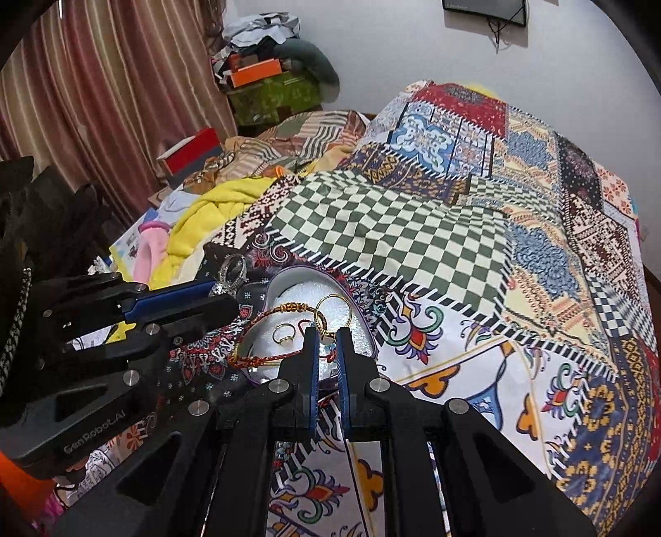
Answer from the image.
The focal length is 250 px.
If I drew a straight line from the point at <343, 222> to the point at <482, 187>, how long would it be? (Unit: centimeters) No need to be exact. 27
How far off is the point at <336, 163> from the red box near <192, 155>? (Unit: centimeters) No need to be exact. 79
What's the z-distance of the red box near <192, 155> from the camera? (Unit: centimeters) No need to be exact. 92
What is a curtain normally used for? Covering a window
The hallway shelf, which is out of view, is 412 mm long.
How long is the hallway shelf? The hallway shelf is 412 mm long.
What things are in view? Patchwork bedding, curtain, jewelry in a dish, clothes, boxes, black grippers
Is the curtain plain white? No, it has coloured stripes.
